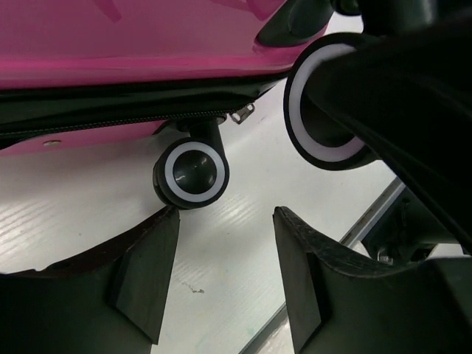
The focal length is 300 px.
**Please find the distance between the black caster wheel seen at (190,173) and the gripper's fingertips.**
0.085 metres

